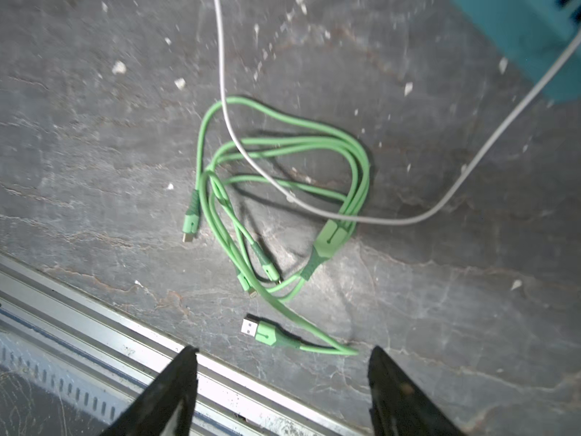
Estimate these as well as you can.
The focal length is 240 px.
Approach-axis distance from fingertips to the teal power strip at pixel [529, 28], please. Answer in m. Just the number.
0.082
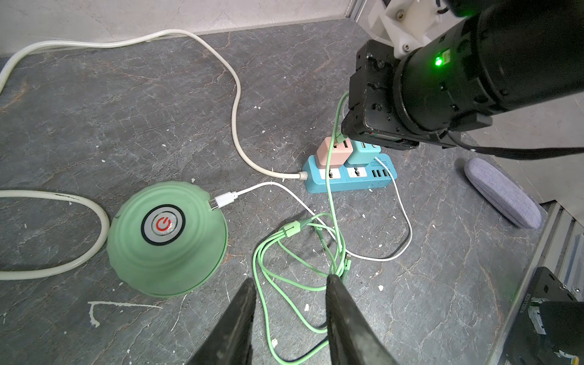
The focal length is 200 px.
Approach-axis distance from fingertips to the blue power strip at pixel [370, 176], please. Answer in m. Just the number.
0.237
